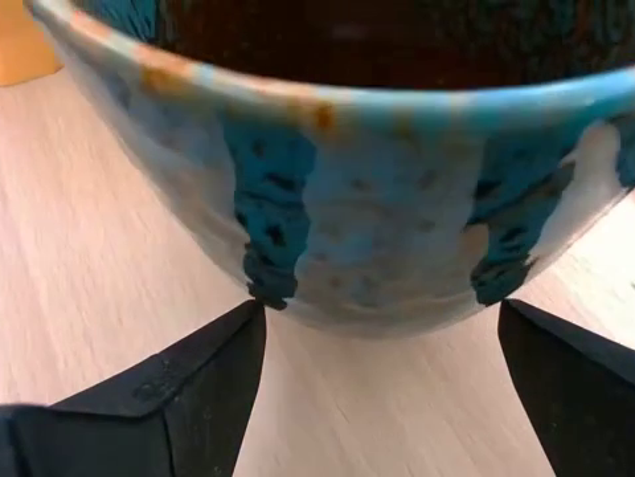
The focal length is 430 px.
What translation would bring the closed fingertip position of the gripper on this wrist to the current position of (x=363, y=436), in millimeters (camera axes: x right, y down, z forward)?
(-5, 38, 15)

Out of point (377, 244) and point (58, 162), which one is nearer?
point (377, 244)

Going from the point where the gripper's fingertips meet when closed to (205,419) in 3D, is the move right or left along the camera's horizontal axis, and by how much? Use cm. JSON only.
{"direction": "left", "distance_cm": 3.7}

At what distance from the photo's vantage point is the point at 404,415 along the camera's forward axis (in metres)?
0.12

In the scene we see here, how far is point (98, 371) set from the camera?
139mm

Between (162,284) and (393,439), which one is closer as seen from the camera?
(393,439)

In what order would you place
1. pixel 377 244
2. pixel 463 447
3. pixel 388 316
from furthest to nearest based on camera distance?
pixel 463 447
pixel 388 316
pixel 377 244

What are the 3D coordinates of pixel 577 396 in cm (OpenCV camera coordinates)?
(4.7, 2.9, 7.3)

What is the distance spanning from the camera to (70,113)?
0.19 m

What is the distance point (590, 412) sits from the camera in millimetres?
70

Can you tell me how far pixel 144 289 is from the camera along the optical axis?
151 mm

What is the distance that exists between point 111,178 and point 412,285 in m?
0.15

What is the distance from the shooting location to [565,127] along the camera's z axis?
0.04 metres

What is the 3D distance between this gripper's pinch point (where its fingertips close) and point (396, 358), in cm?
3.2

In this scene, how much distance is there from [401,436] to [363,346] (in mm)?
29

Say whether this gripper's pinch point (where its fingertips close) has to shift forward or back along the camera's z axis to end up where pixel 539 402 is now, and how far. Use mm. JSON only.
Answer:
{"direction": "back", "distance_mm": 23}

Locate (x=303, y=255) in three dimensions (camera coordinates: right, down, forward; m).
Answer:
(-0.002, 0.002, 0.062)

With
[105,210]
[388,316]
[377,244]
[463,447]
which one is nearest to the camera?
[377,244]

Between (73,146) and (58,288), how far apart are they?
0.07 m

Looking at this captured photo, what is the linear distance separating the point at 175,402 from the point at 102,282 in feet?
0.35

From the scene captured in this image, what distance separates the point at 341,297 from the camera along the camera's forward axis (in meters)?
0.07

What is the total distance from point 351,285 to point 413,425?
75 millimetres

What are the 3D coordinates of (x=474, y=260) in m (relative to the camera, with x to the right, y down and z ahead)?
(0.024, 0.003, 0.062)

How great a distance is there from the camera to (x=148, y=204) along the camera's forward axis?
0.551 ft

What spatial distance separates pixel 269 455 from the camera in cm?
12.2

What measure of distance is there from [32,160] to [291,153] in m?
0.18
